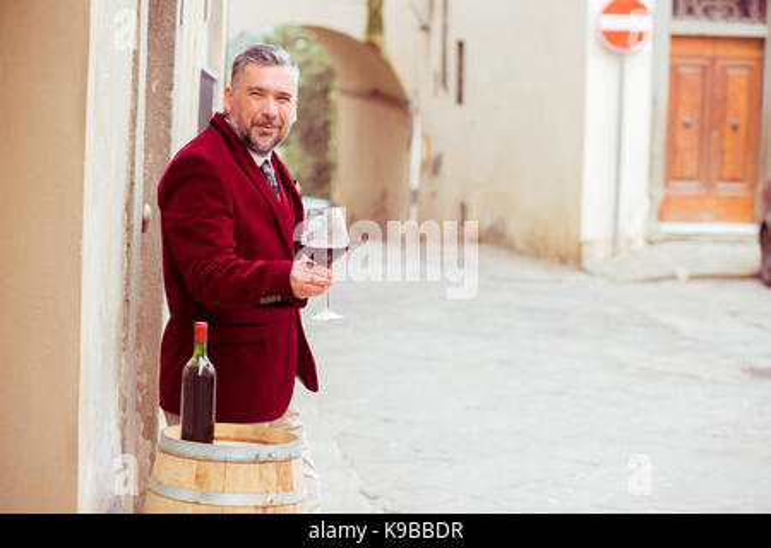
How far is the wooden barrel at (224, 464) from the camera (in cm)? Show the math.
Endpoints: (150, 473), (302, 473)
Real span ≈ 32.7 cm
Span in pixels = 302 - 150 = 152 px
Focal length ≈ 1330 px
Depth = focal length · real span / span in pixels = 1330 · 32.7 / 152 = 286.1 cm
